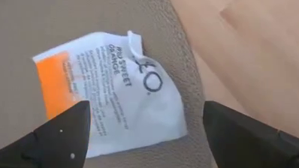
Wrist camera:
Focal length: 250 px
<question>Where is the white-and-orange tea sachet @ (110, 92) left-right relative to the gripper fingers, and how far? Tell me briefly.</question>
<answer>Close to 1.9 cm to the left.</answer>
<question>find the forward offset of the white-and-orange tea sachet @ (110, 92) from the fingertips along the gripper's pointing direction
Tell me briefly.</question>
<answer>It's 2.3 cm.</answer>
